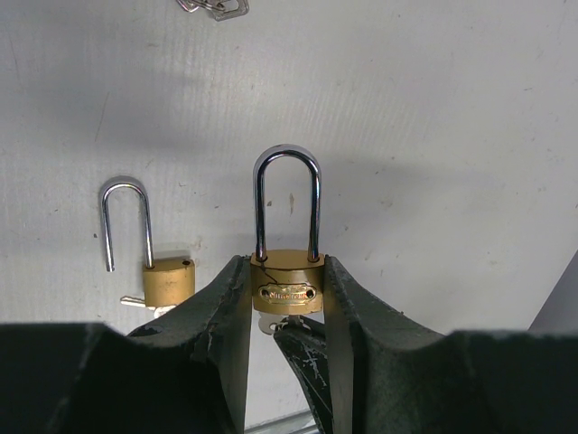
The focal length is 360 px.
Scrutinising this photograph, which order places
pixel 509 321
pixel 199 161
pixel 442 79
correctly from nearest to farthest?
1. pixel 199 161
2. pixel 442 79
3. pixel 509 321

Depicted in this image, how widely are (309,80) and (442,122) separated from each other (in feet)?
0.400

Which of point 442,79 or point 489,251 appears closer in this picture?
point 442,79

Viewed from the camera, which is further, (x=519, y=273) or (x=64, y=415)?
(x=519, y=273)

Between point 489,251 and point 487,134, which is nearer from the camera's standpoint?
point 487,134

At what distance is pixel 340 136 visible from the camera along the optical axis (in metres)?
0.232

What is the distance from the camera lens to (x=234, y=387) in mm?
81

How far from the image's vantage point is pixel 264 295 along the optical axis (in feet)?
0.431

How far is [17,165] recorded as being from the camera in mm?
161

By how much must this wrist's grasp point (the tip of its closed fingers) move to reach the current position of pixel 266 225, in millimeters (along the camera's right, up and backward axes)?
(-15, 15, -89)

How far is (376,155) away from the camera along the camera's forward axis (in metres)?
0.254

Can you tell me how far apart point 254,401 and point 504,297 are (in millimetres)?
346

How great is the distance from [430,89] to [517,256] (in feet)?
0.925

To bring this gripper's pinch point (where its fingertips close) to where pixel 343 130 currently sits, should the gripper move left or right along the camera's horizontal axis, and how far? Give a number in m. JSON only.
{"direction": "right", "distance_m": 0.035}

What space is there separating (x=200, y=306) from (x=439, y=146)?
9.75 inches

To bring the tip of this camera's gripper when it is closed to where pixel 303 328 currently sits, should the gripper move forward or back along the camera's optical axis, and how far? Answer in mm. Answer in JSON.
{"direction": "forward", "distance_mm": 24}

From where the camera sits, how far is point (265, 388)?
319 mm

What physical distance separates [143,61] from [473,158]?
0.877 ft

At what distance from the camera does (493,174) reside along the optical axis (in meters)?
0.327

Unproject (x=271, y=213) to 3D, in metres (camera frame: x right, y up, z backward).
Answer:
(-0.012, 0.004, -0.236)

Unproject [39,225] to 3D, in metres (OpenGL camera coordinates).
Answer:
(-0.126, -0.002, -0.176)

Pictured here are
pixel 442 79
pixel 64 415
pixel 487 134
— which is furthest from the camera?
pixel 487 134

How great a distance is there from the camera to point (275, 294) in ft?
0.432

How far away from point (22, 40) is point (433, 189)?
0.281m

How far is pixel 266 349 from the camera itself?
29.6 centimetres

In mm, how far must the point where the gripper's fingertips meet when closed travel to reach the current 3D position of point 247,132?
90

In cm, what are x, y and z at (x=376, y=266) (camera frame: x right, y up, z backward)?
(7.6, -4.0, -31.0)
